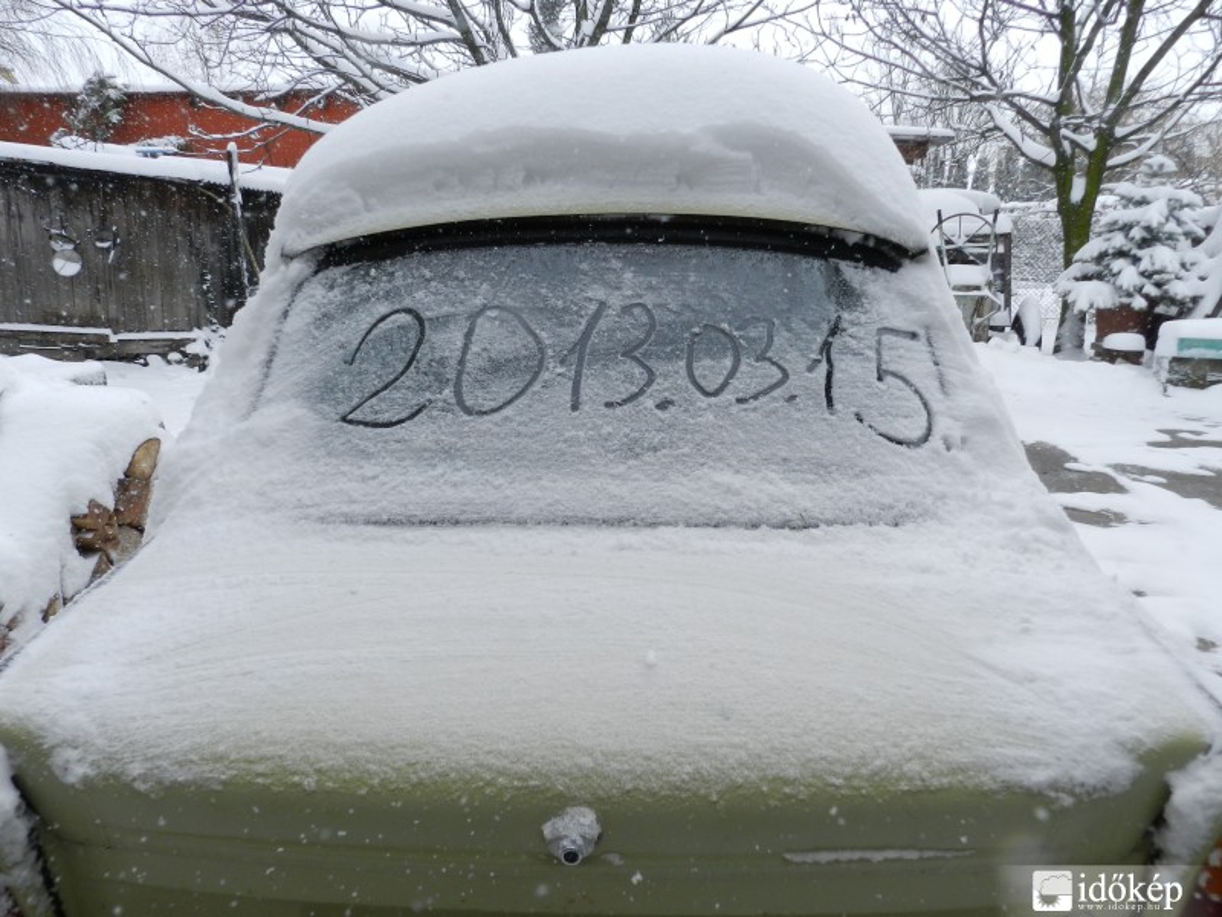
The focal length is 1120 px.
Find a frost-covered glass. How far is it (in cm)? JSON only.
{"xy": [607, 390], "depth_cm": 182.0}
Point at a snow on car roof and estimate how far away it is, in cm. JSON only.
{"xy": [607, 147], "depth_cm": 191.2}
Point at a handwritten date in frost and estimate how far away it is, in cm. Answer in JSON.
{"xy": [637, 362], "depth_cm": 185.0}
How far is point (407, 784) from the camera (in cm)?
125.7
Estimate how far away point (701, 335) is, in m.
1.870
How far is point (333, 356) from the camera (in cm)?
192.6
